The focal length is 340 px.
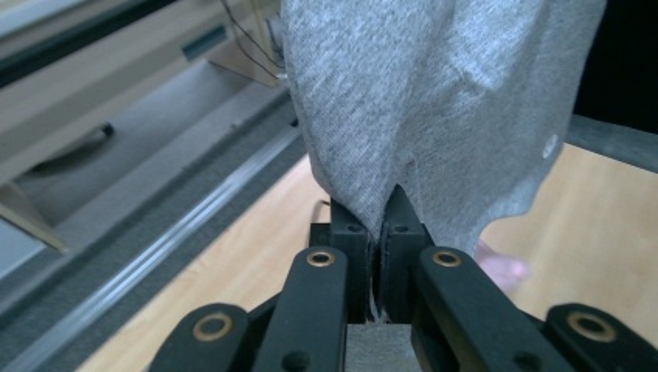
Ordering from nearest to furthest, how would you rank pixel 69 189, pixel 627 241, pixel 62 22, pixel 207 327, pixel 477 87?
pixel 207 327 → pixel 477 87 → pixel 627 241 → pixel 62 22 → pixel 69 189

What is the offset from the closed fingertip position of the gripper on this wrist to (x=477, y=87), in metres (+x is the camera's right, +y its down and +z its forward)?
(0.047, -0.045, 0.015)

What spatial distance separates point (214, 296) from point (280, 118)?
4.006ft

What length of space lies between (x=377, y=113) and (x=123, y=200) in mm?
1527

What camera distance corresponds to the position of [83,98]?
1.095 m

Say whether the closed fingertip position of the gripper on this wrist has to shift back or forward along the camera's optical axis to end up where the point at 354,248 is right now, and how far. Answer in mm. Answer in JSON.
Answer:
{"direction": "back", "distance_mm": 32}

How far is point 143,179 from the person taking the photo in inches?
55.77

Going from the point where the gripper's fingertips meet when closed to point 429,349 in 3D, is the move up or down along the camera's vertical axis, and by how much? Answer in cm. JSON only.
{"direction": "down", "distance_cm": 2.7}

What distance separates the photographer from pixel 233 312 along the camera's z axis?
61 millimetres

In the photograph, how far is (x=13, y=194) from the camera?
1.268 metres

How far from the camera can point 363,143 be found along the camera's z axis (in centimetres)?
8.6

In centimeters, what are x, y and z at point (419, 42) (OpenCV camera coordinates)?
(2.3, -3.6, 8.4)

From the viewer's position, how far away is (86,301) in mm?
1104

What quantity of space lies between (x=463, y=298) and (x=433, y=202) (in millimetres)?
103

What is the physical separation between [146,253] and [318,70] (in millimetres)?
1312

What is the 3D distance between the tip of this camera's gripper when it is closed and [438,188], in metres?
0.059

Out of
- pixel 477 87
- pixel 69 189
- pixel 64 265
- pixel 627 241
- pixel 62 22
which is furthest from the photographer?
pixel 69 189

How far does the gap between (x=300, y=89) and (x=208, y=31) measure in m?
1.462

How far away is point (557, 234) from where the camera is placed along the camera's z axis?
43.1 cm

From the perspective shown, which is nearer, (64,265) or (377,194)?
(377,194)

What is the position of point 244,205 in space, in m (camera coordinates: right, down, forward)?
(-0.324, 0.073, 1.281)

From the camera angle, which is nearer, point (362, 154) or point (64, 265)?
point (362, 154)

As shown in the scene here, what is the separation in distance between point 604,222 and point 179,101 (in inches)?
70.26

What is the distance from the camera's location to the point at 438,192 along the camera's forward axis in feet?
0.518

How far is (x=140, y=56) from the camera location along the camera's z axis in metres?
1.176

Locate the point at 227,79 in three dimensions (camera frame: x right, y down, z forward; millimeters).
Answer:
(-549, -572, 1806)

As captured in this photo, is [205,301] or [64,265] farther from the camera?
[64,265]
